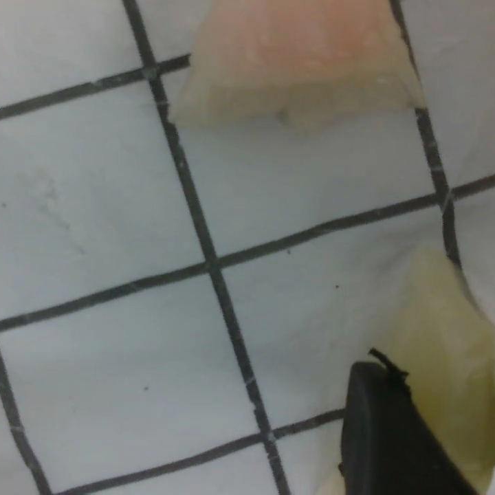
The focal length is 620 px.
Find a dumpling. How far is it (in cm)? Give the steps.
Pixel: (302, 60)
Endpoints: (191, 63), (411, 63)
Apparent size = 411 - 191 = 220 px
Actual size: about 4.3 cm
Distance = focal length * actual size / apparent size = 620 * 4.3 / 220 = 12.1 cm
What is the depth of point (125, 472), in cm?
13.2
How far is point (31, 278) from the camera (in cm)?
12.5
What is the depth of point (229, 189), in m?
0.12
